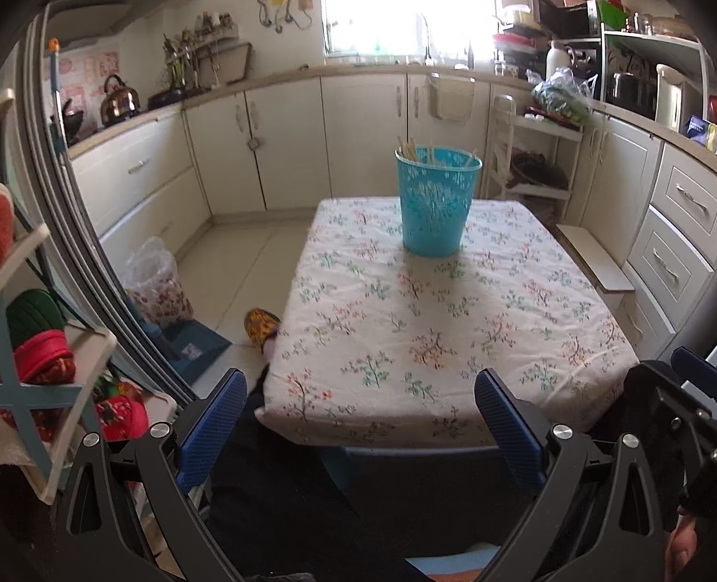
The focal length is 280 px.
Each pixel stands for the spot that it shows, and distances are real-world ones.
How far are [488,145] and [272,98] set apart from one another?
1.011 m

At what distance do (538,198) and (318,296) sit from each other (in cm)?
118.2

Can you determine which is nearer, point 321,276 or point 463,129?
point 321,276

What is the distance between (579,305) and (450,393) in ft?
0.897

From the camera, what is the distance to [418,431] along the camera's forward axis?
258mm

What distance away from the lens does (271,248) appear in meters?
1.283

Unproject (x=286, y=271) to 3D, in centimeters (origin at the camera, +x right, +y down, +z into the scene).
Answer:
(-30.1, -8.3, 115.4)

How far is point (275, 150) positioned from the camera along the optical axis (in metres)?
1.209

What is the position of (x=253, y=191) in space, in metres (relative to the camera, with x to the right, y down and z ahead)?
(-0.555, -0.527, 1.364)

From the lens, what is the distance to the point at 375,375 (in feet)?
0.965

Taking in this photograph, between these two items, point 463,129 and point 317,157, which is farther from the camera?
point 317,157

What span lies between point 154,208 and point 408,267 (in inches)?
47.04

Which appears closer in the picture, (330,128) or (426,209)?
(426,209)

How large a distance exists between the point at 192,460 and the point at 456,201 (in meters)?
0.414

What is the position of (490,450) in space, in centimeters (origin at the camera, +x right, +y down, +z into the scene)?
(33.0, 40.0, 57.5)

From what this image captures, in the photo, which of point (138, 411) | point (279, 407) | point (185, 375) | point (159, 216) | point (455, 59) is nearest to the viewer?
point (279, 407)

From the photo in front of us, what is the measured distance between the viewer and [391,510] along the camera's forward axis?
495 mm

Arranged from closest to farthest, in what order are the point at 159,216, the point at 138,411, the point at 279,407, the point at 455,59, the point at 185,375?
the point at 279,407
the point at 138,411
the point at 185,375
the point at 159,216
the point at 455,59

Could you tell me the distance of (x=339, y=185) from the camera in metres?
1.321

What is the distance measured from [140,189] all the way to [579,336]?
57.83 inches

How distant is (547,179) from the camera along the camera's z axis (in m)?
0.965

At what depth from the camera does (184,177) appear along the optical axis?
1.180m

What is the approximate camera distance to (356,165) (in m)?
1.245
